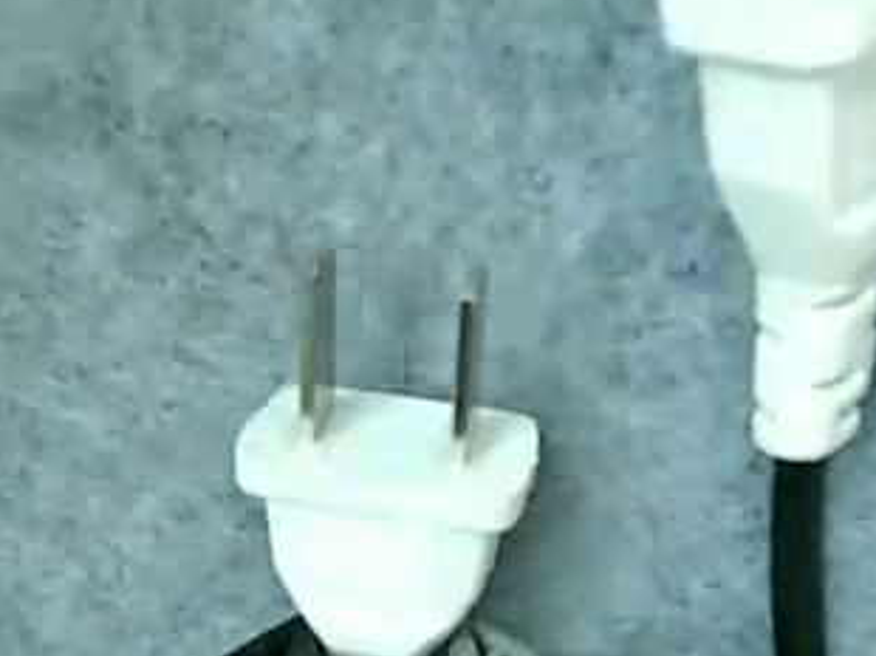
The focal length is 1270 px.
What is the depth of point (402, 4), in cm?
9.9
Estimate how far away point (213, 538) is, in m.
0.124
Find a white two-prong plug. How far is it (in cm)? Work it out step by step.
Location: (394, 490)
Opposite edges: (236, 457), (490, 567)
Size in the image = sqrt((490 - 236)**2 + (567 - 457)**2) = 277 px
Physical size ~ 2.3 cm
Depth = focal length * physical size / size in the image = 1270 * 2.3 / 277 = 10.5 cm
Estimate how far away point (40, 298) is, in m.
0.117
